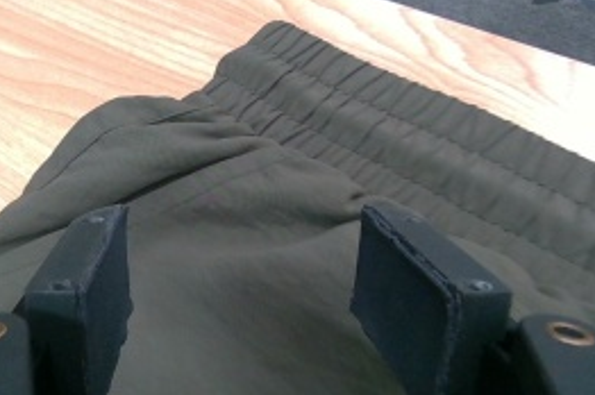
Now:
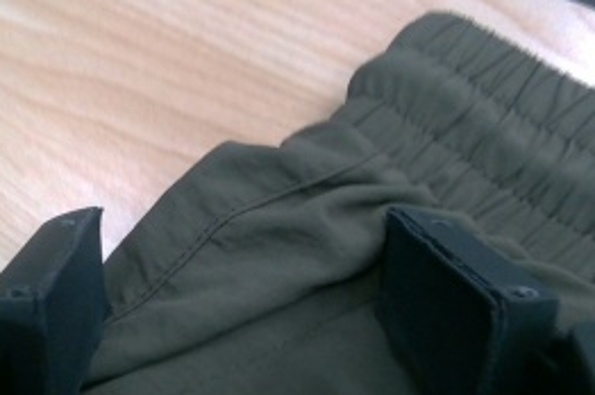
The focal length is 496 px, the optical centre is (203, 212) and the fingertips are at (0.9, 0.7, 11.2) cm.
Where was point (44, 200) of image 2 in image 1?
[23, 161]
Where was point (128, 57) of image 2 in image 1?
[82, 70]
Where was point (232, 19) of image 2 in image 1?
[155, 38]
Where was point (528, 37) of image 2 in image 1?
[360, 32]
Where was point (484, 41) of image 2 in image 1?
[299, 37]
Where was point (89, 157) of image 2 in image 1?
[52, 134]
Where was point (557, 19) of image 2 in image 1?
[384, 19]
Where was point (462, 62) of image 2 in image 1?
[283, 51]
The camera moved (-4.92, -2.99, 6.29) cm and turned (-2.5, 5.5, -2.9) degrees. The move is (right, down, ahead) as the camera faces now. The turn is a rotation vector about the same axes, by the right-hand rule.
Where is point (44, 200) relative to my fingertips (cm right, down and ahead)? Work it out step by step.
Same point in image 1: (23, 161)
Lens distortion: small
Without the rotation = (23, 161) rotated by (2.5, -5.5, 2.9) degrees = (-31, 126)
Shift in x = -31 - 44 = -75 px
Pixels from centre = -31 - 203 = -234 px
Depth = (focal length * move right - pixels from centre * move ahead) / shift = (496 * (-4.92) - (-234) * 6.29) / (-75) = (-2440.32 - (-1471.86)) / (-75) = -968.46 / (-75) = 12.9 cm
Right of the camera = (x - centre x) * depth / focal length = (44 - 203) * 12.9 / 496 = -4.1 cm
Down from the camera = (y - centre y) * depth / focal length = (200 - 212) * 12.9 / 496 = -0.3 cm
From the fingertips = (right, down, depth) - fingertips = (-4.1, -0.3, 12.9) - (0.9, 0.7, 11.2) = (-5.0, -1.0, 1.7) cm
Between the fingers? no
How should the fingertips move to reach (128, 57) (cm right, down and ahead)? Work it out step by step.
Same point in image 1: (82, 70)
Lens distortion: small
Without the rotation = (82, 70) rotated by (2.5, -5.5, 2.9) degrees = (36, 34)
Shift in x = 36 - 128 = -92 px
Pixels from centre = 36 - 203 = -167 px
Depth = (focal length * move right - pixels from centre * move ahead) / shift = (496 * (-4.92) - (-167) * 6.29) / (-92) = (-2440.32 - (-1050.43)) / (-92) = -1389.89 / (-92) = 15.1 cm
Right of the camera = (x - centre x) * depth / focal length = (128 - 203) * 15.1 / 496 = -2.3 cm
Down from the camera = (y - centre y) * depth / focal length = (57 - 212) * 15.1 / 496 = -4.7 cm
From the fingertips = (right, down, depth) - fingertips = (-2.3, -4.7, 15.1) - (0.9, 0.7, 11.2) = (-3.2, -5.4, 3.9) cm
Between the fingers? no
